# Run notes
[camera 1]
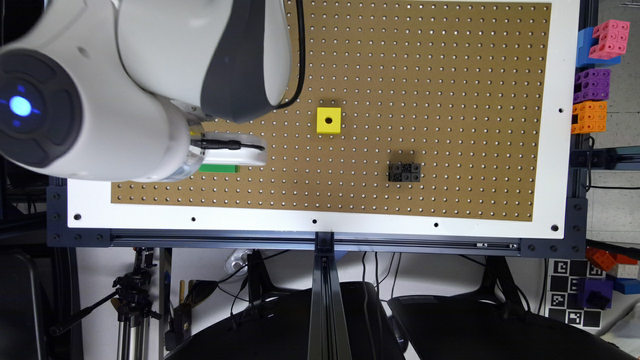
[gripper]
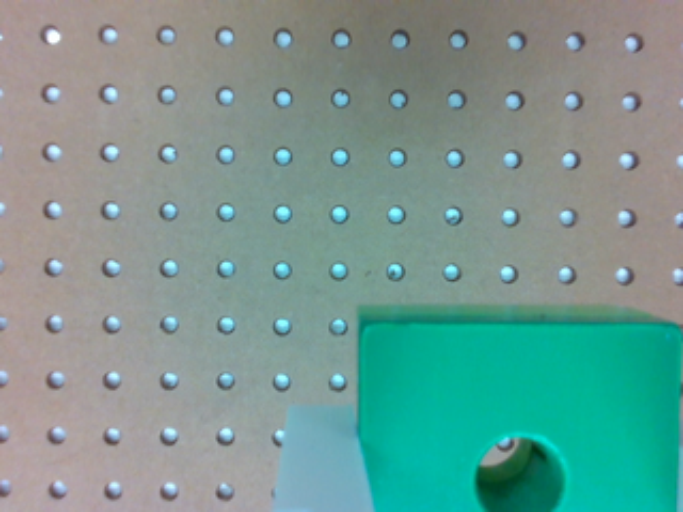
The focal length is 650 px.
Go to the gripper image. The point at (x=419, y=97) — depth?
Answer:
28.6 cm
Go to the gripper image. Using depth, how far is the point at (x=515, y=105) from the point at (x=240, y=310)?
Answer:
15.2 cm
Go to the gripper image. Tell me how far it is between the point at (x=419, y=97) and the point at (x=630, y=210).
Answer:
10.5 cm
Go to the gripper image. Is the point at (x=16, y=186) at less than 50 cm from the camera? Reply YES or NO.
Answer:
YES
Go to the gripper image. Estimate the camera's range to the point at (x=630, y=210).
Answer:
29.0 cm
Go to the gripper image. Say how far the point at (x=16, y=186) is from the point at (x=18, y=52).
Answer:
5.8 cm
